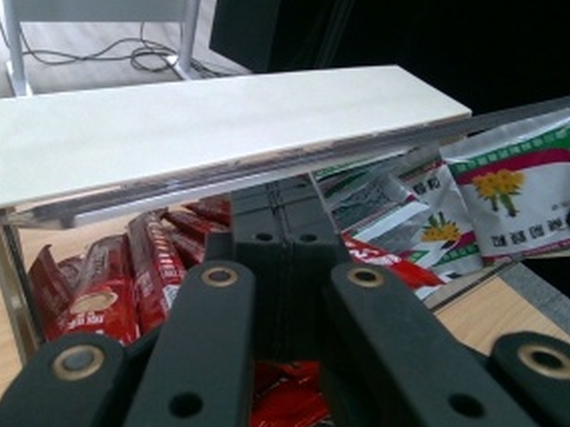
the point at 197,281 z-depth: 0.076 meters.
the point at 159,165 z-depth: 0.158 meters.
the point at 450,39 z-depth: 1.289 meters.
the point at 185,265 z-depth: 0.189 meters.
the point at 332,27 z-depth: 1.459 meters.
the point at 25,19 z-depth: 1.531 meters.
